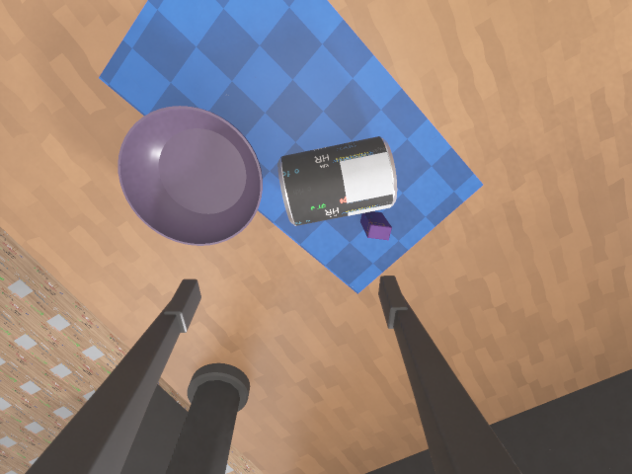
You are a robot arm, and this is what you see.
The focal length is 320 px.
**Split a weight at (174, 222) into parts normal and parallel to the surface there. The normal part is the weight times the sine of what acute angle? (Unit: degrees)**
30

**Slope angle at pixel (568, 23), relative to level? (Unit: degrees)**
0

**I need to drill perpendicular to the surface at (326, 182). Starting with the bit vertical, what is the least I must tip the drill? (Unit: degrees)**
18

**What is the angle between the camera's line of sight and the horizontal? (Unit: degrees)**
67

